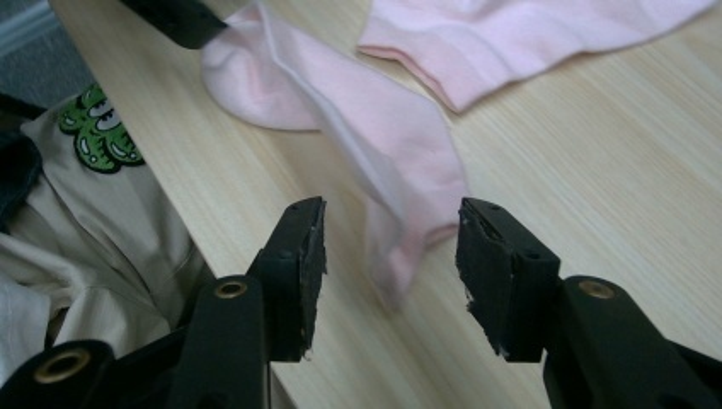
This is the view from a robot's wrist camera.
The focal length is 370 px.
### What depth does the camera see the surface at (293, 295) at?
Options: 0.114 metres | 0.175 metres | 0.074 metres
0.074 metres

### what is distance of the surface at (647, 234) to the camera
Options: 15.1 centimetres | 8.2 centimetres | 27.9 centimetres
15.1 centimetres

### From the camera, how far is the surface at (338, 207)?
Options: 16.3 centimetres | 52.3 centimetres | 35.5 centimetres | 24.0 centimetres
16.3 centimetres

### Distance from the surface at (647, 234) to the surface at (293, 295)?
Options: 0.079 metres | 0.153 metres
0.153 metres

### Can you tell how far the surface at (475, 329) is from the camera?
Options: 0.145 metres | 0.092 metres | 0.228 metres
0.145 metres

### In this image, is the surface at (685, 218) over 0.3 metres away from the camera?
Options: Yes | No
No

